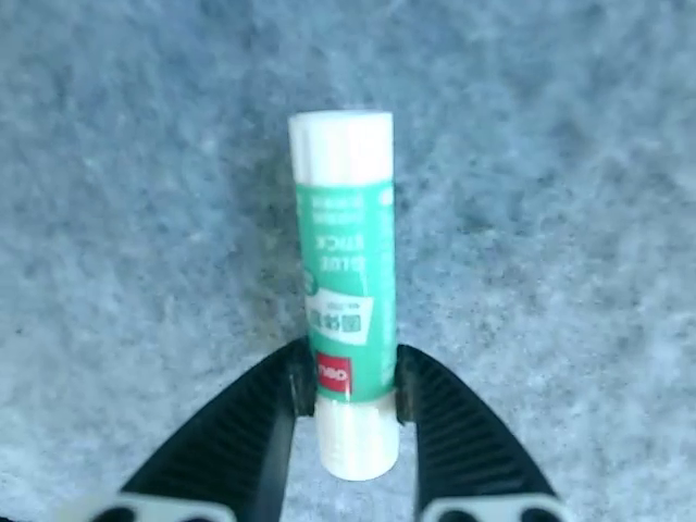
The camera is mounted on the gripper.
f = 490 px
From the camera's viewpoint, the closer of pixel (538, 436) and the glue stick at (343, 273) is the glue stick at (343, 273).
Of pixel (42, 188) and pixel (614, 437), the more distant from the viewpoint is pixel (614, 437).
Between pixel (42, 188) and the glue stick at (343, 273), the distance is 8 cm.
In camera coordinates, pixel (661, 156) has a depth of 11 cm.
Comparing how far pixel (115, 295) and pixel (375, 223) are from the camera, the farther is pixel (115, 295).
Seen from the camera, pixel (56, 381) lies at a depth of 15 cm.
